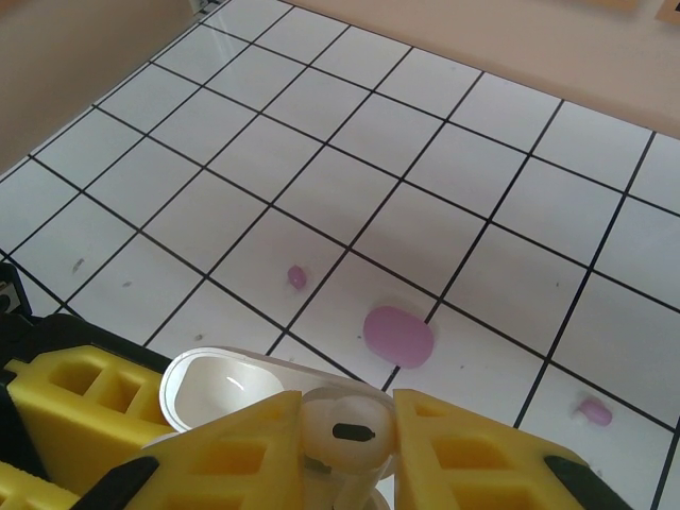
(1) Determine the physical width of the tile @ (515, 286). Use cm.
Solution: About 9.4cm.
